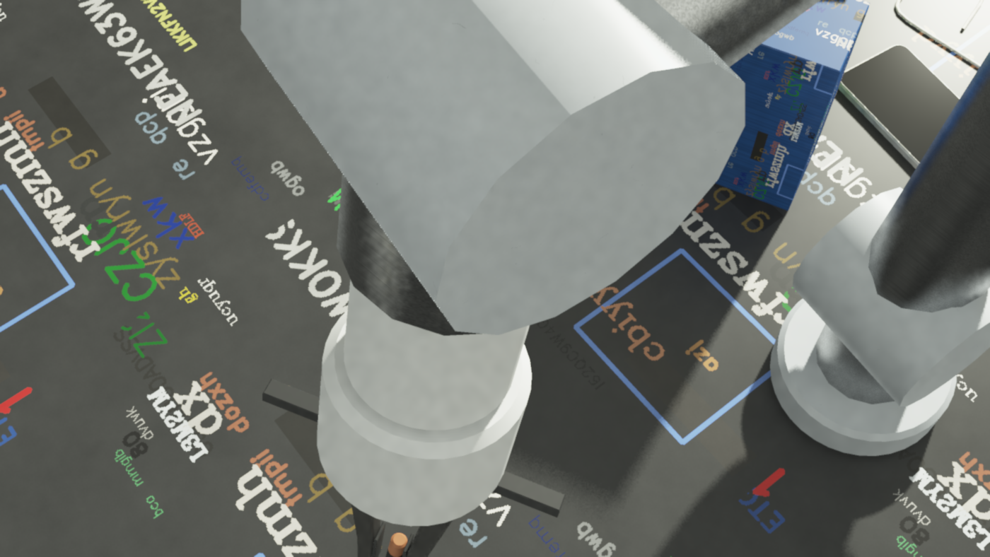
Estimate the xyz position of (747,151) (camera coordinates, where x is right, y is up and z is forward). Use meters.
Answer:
(0.191, 0.096, 0.888)

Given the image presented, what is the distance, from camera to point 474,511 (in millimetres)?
809

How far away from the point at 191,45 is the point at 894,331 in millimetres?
639

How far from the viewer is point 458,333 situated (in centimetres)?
34.8

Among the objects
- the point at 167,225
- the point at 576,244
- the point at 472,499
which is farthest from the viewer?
the point at 167,225

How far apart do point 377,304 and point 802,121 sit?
559 millimetres

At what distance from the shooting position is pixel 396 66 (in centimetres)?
27.3

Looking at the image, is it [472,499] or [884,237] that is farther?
[884,237]

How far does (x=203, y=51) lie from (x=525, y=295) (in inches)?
30.64

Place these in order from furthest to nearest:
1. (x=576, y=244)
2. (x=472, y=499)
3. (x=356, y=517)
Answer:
(x=356, y=517) → (x=472, y=499) → (x=576, y=244)

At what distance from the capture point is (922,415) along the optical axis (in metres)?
0.80

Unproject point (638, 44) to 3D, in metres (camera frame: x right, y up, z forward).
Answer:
(0.032, 0.052, 0.263)

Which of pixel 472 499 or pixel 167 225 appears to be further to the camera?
pixel 167 225

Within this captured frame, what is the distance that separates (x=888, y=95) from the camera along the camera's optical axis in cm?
97.0

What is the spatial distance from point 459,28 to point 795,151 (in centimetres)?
63.9

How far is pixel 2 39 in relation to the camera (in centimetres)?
102.5

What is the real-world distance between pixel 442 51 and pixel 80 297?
0.70 m

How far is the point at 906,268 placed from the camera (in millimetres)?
680

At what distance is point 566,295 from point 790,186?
0.61 metres

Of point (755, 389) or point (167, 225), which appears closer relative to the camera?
point (755, 389)

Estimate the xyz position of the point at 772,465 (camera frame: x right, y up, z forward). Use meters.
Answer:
(0.195, -0.131, 0.822)

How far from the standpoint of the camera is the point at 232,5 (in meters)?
1.04

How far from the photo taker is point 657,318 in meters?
0.88
